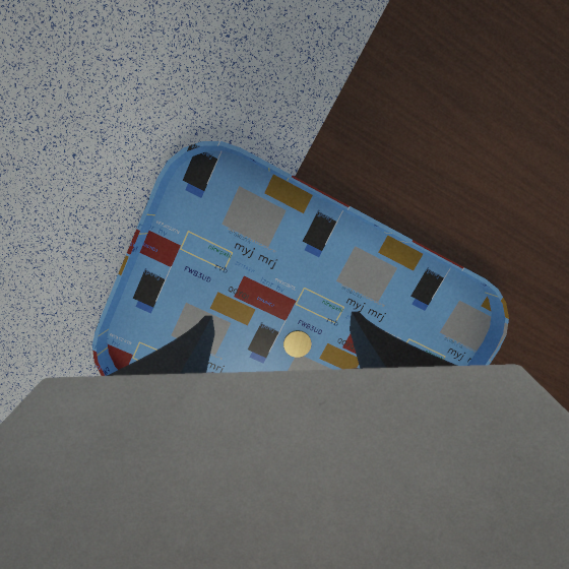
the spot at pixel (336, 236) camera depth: 21 cm
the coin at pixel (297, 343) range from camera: 22 cm
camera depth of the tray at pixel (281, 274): 21 cm
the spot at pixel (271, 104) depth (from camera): 19 cm
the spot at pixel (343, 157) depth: 20 cm
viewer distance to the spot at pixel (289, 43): 19 cm
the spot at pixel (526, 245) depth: 22 cm
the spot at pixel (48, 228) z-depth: 20 cm
